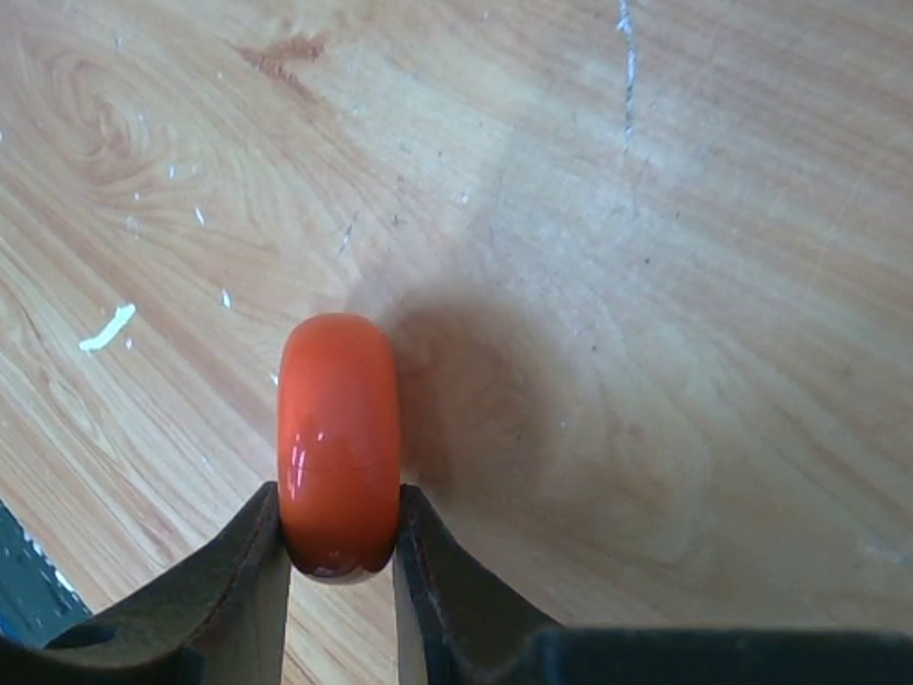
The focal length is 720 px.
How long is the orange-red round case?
The maximum extent of the orange-red round case is roughly 4.5 cm.

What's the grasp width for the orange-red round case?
Measured across, the orange-red round case comes to 2.0 cm.

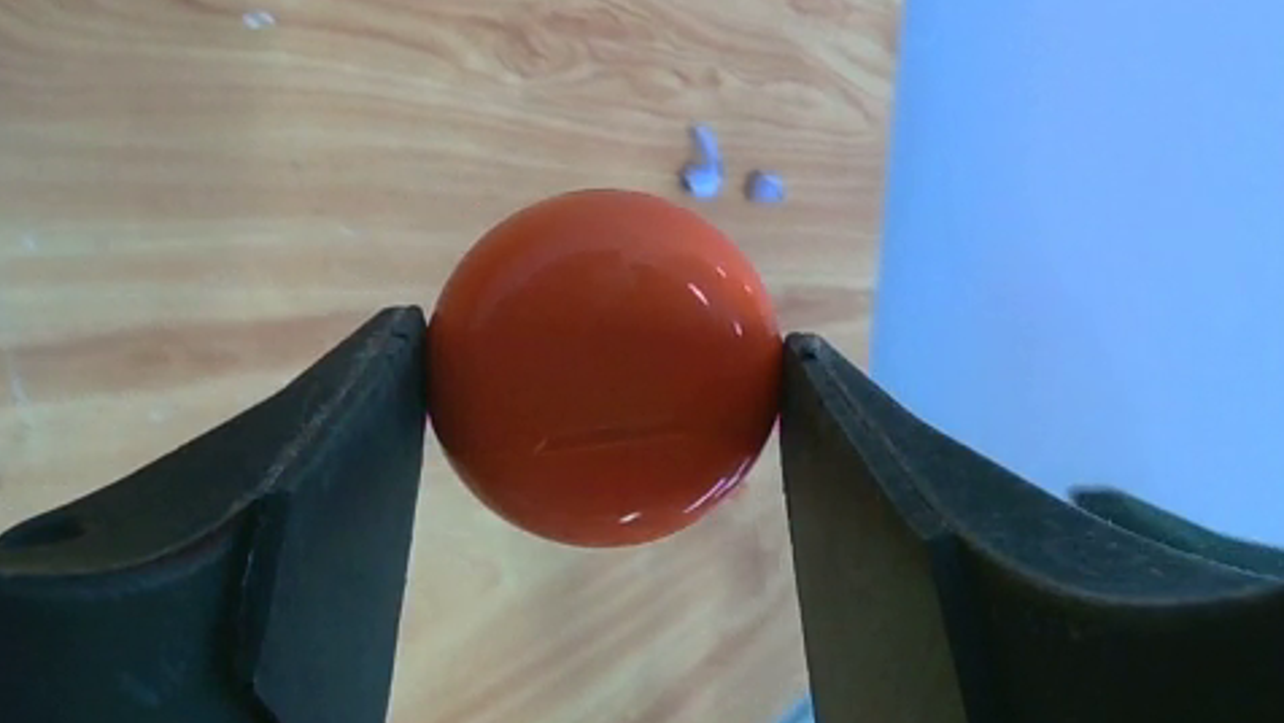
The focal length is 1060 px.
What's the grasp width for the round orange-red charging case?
Measured across, the round orange-red charging case comes to 4.6 cm.

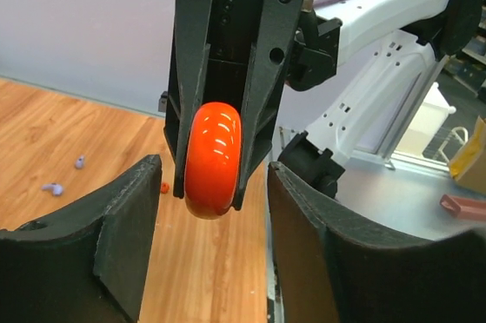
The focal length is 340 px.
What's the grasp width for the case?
Measured across, the case comes to 2.0 cm.

